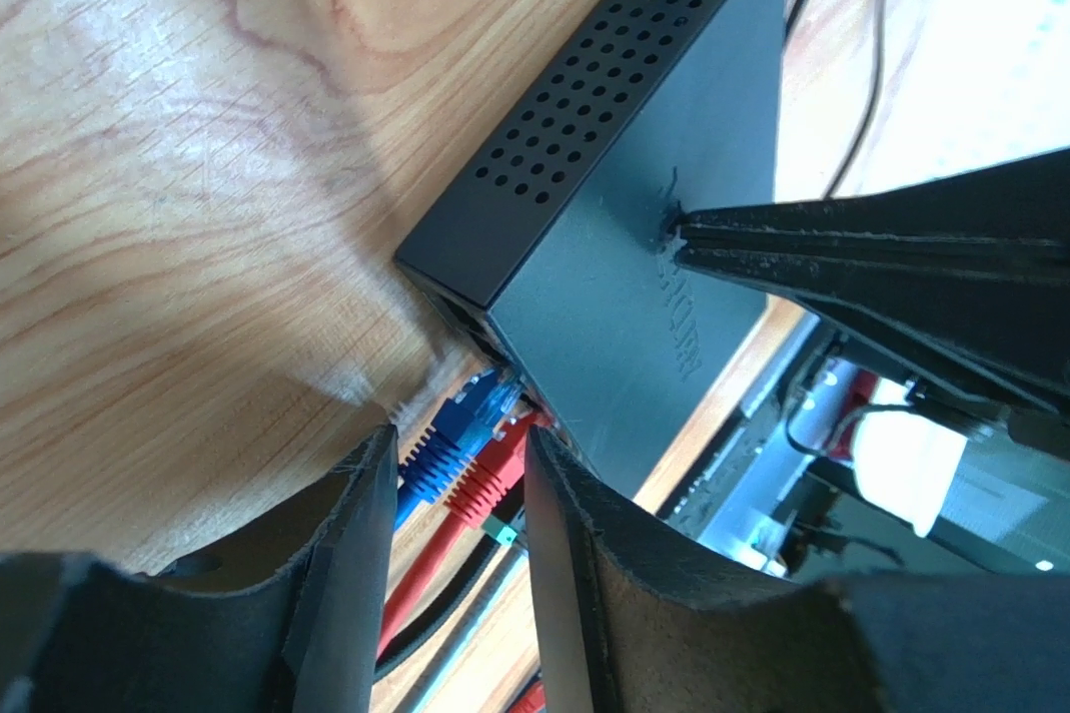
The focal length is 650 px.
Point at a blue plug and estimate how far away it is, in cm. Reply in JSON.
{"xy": [473, 411], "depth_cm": 14.6}
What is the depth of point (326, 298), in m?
0.118
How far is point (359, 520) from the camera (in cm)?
9.3
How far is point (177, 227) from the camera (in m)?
0.091
